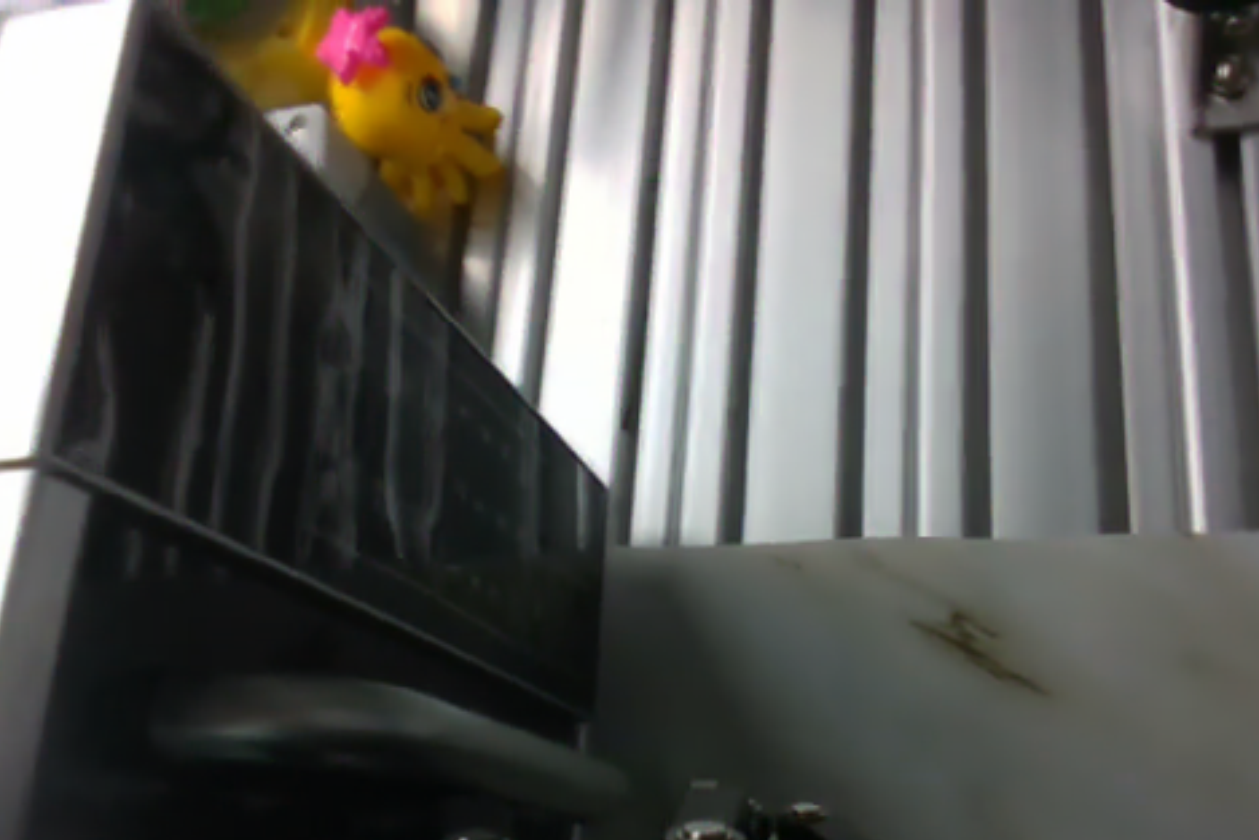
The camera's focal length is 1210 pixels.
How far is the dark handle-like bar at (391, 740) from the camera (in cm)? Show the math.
Actual size ≈ 1.4 cm
Opposite edges: (387, 774), (399, 689)
Size in pixels = √((399 − 387)² + (774 − 689)²) = 86 px
Distance from the camera = focal length × actual size / size in pixels = 1210 × 1.4 / 86 = 19.7 cm
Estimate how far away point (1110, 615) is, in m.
0.363
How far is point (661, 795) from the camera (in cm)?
38.4
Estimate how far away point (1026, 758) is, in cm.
35.7
